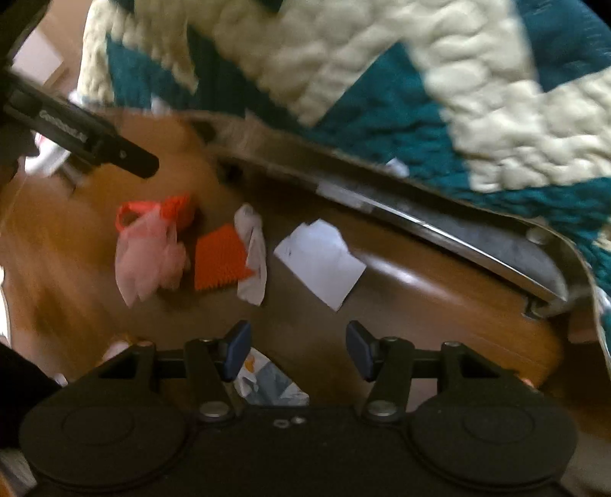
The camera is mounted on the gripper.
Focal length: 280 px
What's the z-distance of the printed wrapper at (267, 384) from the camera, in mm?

about 360 mm

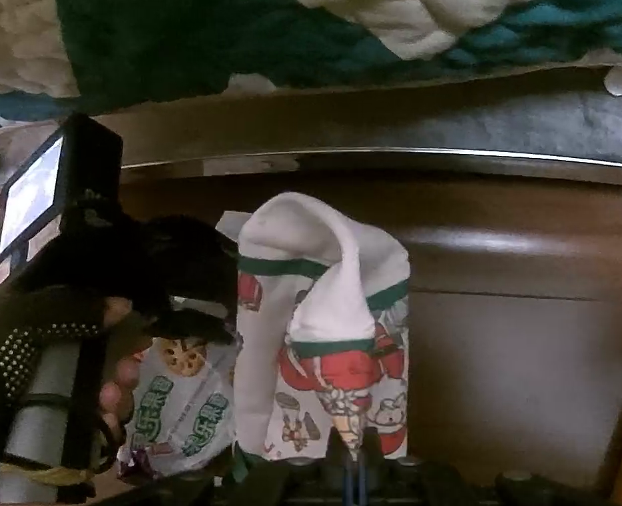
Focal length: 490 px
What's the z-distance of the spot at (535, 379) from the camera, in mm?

about 327 mm

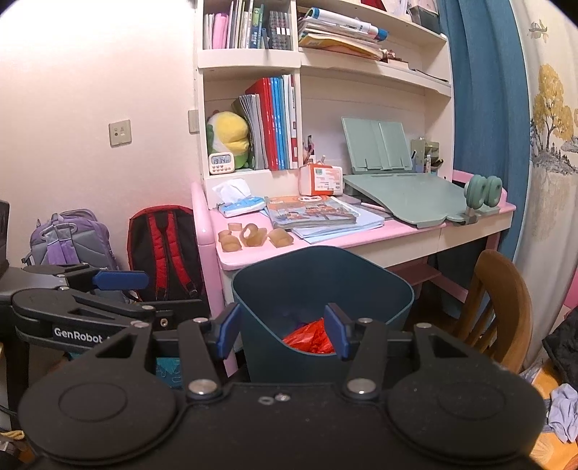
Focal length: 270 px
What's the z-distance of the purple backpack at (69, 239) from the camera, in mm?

about 645 mm

